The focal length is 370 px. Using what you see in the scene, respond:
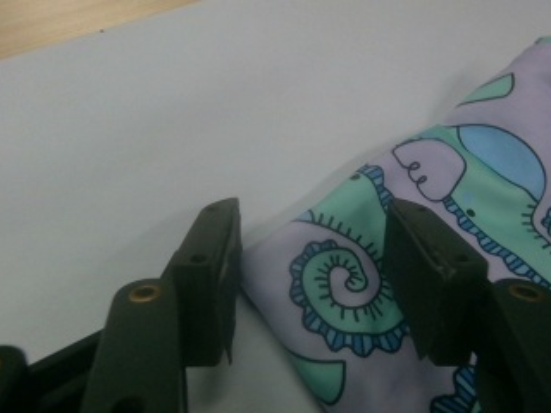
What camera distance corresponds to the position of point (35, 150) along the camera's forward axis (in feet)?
0.394

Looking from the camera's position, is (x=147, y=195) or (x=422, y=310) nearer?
(x=422, y=310)

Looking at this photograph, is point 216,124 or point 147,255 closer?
point 147,255

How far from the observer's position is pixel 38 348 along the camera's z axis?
0.286ft

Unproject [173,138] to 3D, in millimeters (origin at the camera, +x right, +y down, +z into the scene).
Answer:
(-35, -24, 129)

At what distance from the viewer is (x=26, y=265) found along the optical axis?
0.327ft

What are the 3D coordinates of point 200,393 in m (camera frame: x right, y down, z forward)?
(-0.018, 0.045, 0.089)

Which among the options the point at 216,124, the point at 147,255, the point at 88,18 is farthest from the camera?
the point at 88,18

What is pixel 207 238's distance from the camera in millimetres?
77

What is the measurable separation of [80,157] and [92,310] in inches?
2.05

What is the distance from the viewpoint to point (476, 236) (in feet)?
0.356

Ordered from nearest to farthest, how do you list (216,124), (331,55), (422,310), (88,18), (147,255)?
(422,310)
(147,255)
(216,124)
(331,55)
(88,18)

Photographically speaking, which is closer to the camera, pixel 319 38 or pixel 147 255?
pixel 147 255

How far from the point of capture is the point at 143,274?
102mm

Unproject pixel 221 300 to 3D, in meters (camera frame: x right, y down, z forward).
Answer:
(-0.010, 0.018, 0.071)

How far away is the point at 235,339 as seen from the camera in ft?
0.316

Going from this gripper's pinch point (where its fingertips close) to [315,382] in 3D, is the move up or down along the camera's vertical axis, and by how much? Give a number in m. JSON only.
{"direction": "down", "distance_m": 0.036}

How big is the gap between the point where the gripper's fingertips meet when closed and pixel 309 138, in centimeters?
3.9

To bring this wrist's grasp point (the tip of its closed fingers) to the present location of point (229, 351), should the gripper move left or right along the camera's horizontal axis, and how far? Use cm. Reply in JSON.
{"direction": "left", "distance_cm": 2.2}

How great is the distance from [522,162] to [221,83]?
0.111 m

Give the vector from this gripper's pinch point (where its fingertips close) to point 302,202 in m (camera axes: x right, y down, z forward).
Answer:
(-0.002, -0.008, 0.008)

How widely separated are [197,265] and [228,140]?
0.073 metres

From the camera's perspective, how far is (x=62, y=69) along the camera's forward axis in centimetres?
14.1

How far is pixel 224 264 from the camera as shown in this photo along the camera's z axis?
75 millimetres

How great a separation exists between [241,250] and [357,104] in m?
0.086

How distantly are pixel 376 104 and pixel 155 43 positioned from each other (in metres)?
0.095

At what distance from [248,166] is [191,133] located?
0.024 metres
